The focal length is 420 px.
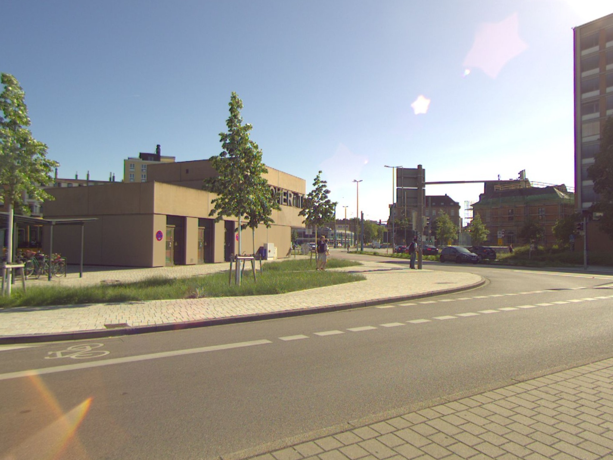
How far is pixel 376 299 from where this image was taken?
1060 cm

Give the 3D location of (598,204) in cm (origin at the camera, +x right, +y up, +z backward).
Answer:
(2860, 235, -4304)

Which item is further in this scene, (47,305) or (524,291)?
(524,291)

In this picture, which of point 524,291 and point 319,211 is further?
point 319,211

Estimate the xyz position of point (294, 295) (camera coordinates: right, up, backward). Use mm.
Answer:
(-305, -1609, -10803)

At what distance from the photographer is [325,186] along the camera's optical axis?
2685cm

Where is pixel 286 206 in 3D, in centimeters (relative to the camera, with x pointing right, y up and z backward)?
(-187, 211, -3938)

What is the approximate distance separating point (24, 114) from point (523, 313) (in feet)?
43.8

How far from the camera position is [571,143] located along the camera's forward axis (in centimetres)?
7596

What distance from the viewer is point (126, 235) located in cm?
2343

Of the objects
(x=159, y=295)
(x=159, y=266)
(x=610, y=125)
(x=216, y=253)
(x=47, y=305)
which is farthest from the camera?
(x=610, y=125)

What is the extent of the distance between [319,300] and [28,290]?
7652 millimetres

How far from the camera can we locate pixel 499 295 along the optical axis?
1158 cm

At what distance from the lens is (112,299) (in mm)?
10412

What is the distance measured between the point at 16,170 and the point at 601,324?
12.9 meters

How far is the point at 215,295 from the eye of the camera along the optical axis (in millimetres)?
10831

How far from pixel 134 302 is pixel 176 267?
11.8 metres

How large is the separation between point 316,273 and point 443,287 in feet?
15.6

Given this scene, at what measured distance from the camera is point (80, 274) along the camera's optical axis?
1793cm

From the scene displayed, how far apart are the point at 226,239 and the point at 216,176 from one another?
17.5 m

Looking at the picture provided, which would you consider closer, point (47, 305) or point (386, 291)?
point (47, 305)

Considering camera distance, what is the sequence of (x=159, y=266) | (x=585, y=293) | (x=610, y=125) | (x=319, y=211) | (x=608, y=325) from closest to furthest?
(x=608, y=325)
(x=585, y=293)
(x=159, y=266)
(x=319, y=211)
(x=610, y=125)

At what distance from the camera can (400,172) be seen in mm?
26682
